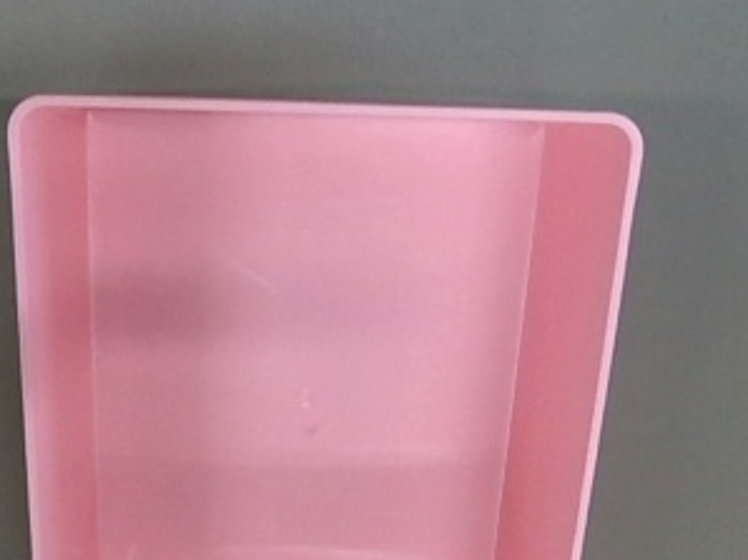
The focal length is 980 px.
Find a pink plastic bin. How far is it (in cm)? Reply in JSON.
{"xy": [320, 327], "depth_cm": 49.5}
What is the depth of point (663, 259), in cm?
48.1
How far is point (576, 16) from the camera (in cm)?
44.4
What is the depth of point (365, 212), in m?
0.475
